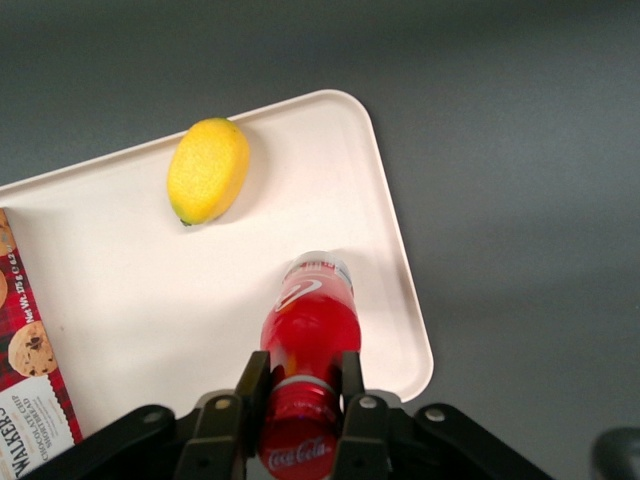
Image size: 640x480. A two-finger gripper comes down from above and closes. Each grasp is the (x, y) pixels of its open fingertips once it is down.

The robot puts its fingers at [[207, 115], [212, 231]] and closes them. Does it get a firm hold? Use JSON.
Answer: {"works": true}

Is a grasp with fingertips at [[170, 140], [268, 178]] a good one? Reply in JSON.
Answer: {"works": true}

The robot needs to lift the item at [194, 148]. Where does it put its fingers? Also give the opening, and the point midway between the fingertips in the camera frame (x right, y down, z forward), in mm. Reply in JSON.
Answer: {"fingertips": [[161, 153], [264, 198]], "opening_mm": 87, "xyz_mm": [-86, -50, 298]}

